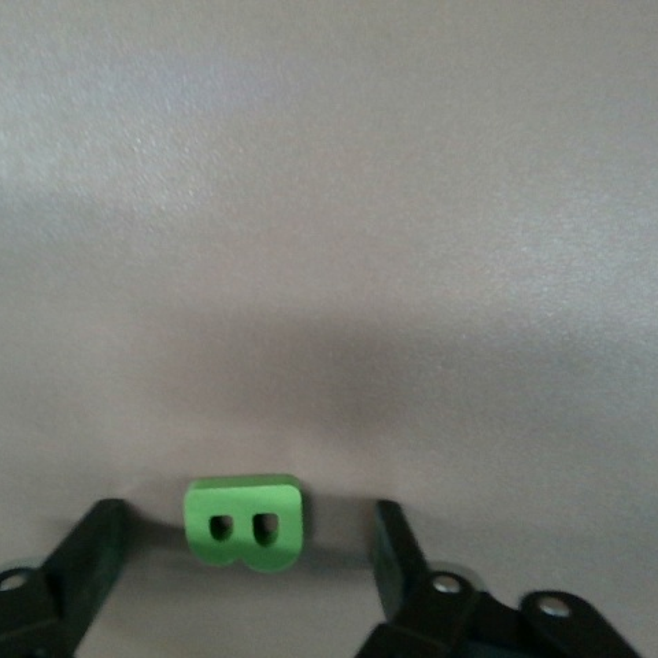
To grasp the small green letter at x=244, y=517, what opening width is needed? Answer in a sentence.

That'd be about 0.030 m.

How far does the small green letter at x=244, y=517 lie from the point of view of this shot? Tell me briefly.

Somewhere near 0.139 m.

